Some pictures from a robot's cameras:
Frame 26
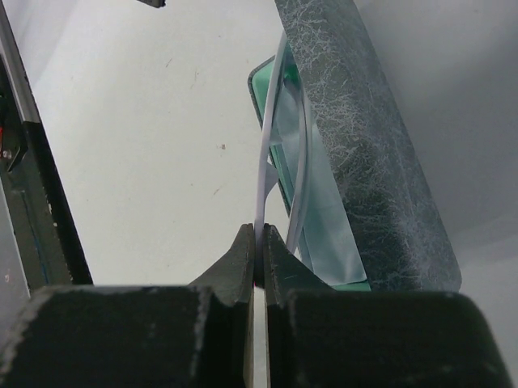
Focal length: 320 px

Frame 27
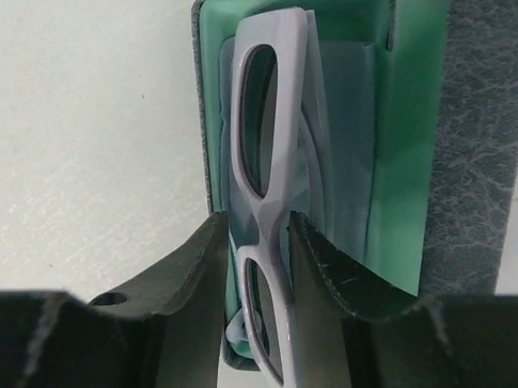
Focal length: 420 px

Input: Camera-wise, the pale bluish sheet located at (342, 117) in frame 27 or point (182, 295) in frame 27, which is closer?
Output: Point (182, 295) in frame 27
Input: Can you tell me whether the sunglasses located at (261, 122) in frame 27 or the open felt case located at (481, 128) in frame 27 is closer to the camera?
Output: The open felt case
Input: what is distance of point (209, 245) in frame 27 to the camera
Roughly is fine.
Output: 111 millimetres
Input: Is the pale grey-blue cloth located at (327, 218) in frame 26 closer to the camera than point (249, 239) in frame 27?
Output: No
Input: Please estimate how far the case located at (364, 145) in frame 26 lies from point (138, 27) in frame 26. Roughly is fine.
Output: 295 millimetres
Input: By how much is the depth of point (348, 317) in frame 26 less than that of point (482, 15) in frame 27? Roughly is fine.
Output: 38 millimetres
